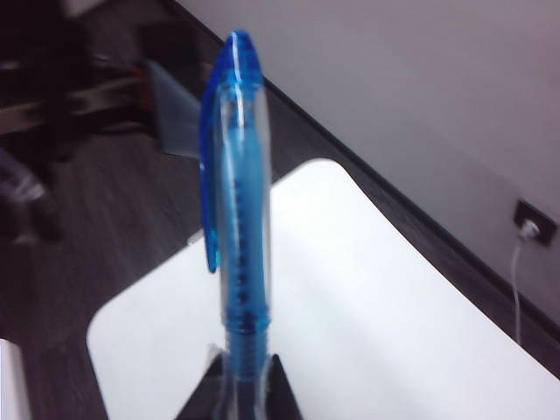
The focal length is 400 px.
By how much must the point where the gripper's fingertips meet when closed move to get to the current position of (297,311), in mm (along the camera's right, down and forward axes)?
(25, 100, 439)

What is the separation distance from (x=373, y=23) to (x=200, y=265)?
2.250 feet

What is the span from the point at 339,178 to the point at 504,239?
0.555 meters

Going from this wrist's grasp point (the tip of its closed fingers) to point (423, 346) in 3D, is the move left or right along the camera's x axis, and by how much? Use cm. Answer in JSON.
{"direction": "right", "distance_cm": 17.1}

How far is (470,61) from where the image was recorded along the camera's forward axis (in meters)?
0.733

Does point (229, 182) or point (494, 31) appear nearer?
point (229, 182)

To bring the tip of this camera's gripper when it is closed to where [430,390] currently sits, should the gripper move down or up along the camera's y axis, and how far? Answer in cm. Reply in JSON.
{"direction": "down", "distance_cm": 16.2}

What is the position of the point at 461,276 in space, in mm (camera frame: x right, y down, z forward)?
(518, 200, 1172)

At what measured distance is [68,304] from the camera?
1339 mm

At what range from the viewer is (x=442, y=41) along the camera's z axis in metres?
0.761

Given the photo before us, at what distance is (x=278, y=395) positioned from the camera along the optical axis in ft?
0.266

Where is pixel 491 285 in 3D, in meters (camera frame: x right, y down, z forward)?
(0.584, 0.218, 1.133)

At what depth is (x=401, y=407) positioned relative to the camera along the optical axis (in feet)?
1.428

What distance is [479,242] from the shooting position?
1079 mm

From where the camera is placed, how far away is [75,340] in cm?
124.8

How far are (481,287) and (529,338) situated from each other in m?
0.170

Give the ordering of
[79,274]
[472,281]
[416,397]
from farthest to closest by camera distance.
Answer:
1. [79,274]
2. [472,281]
3. [416,397]

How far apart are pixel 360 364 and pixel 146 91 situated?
39.6 centimetres

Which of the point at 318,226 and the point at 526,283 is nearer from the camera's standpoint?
the point at 318,226

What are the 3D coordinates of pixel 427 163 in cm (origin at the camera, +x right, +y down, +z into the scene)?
(38.5, -12.3, 107.9)

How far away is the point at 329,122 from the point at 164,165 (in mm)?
688

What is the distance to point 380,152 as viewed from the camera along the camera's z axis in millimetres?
1291

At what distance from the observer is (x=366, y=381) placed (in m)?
0.459

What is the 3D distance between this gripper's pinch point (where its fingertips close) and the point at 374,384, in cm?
41.0

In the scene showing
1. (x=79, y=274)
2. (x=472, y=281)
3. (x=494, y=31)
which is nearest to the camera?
(x=494, y=31)

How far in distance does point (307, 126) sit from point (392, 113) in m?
0.643
